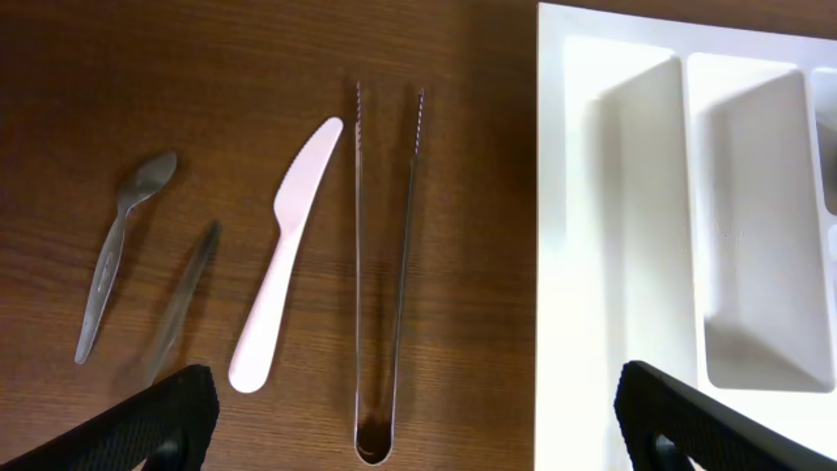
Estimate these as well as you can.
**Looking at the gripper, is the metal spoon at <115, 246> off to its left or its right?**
Left.

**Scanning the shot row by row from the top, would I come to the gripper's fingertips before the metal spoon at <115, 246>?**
No.

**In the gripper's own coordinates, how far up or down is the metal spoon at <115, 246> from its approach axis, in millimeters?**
Down 41 millimeters.

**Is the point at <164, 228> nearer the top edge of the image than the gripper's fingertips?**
Yes.

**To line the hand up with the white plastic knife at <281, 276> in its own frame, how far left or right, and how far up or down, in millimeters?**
Left 81 millimeters and down 59 millimeters.

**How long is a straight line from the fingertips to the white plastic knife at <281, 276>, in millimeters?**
175 millimeters.

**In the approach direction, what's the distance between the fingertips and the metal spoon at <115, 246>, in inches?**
5.8 inches.

